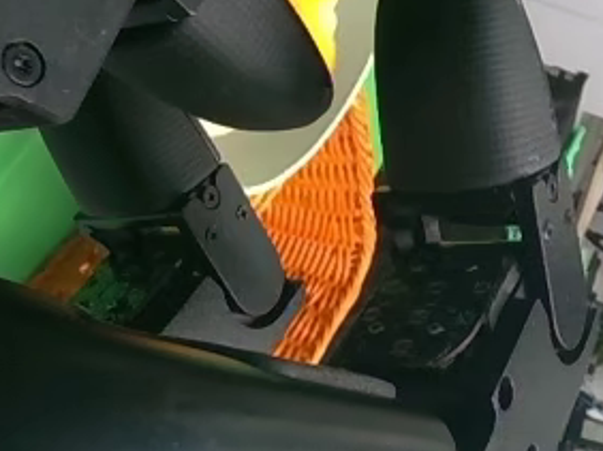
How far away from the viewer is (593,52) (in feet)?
8.912

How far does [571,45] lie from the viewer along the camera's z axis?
9.027 feet

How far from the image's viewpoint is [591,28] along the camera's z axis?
2.666m

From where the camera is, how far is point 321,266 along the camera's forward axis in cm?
54.3

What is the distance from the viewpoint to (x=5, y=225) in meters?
0.361
